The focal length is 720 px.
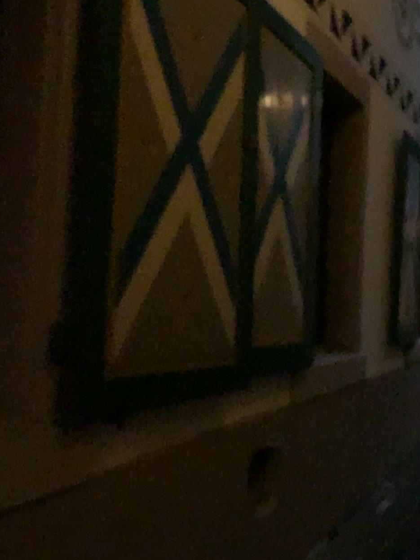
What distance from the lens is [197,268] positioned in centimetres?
234

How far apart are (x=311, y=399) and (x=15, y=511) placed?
213 centimetres

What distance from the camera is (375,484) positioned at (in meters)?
4.59

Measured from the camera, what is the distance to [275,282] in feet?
9.82

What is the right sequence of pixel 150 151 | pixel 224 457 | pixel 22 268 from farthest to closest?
pixel 224 457 → pixel 150 151 → pixel 22 268

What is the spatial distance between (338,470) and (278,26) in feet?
7.88

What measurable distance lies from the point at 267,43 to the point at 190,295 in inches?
46.7

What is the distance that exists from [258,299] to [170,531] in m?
0.90

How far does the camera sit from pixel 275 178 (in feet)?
9.76

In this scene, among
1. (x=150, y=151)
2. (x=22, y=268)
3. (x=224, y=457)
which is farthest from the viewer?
(x=224, y=457)

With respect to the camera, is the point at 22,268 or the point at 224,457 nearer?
the point at 22,268

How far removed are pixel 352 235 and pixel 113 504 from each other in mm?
2637

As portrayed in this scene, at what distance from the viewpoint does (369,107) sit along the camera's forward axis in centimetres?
448

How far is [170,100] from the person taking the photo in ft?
7.15

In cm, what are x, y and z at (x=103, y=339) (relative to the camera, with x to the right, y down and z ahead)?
(-28, 16, 194)

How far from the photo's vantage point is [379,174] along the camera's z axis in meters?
4.67

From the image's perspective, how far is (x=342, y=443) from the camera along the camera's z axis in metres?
4.10

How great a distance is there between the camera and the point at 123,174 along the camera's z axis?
2031 millimetres

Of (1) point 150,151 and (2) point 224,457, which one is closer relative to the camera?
(1) point 150,151

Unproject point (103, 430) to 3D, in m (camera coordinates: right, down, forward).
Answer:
(-0.30, 0.42, 2.05)

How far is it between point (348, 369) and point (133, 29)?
2.73 metres

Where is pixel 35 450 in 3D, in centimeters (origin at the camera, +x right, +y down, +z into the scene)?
(-42, 41, 179)
